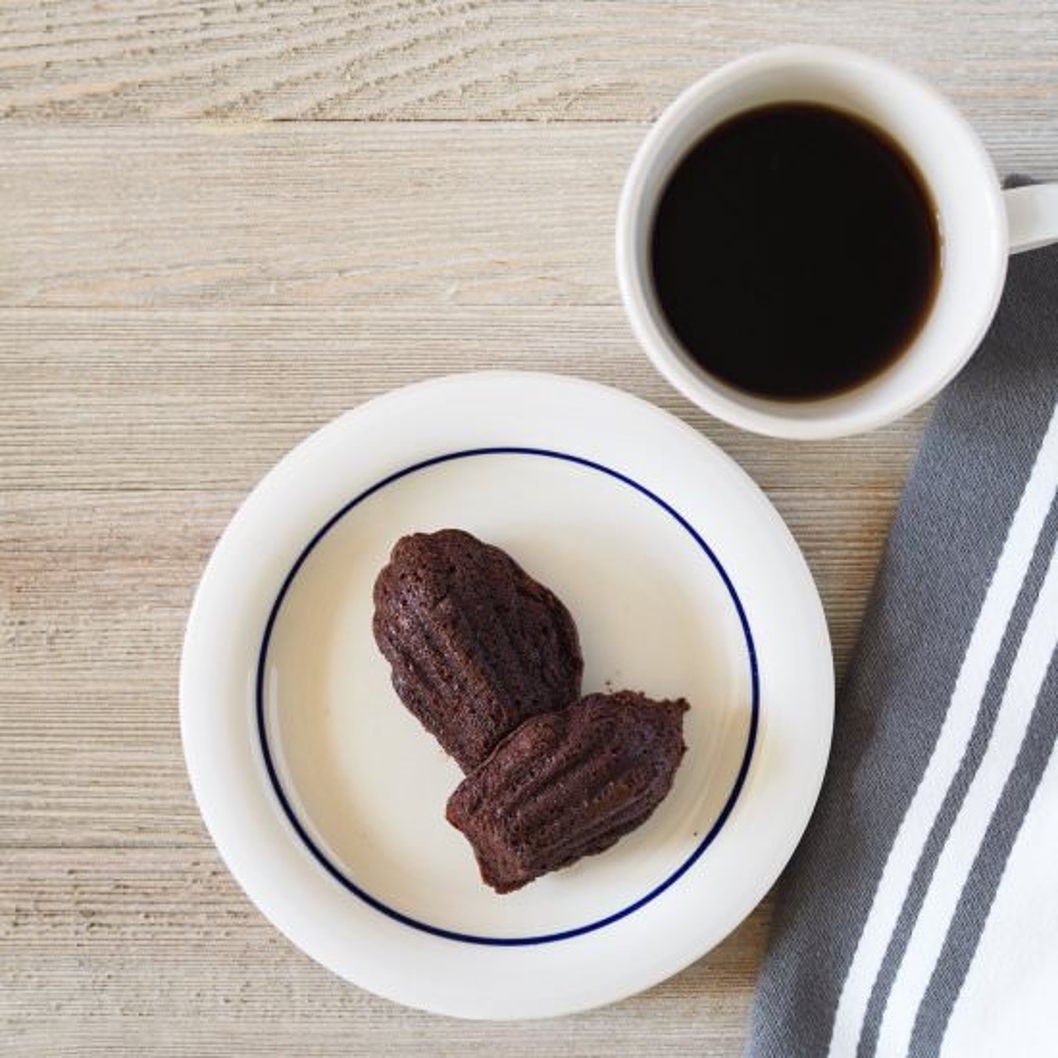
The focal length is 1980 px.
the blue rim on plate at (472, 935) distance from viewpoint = 54.6 cm
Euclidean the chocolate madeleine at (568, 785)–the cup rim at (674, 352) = 11.8 cm
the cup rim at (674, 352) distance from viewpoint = 48.6 cm
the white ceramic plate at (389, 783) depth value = 54.9 cm
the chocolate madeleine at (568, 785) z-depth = 51.7 cm
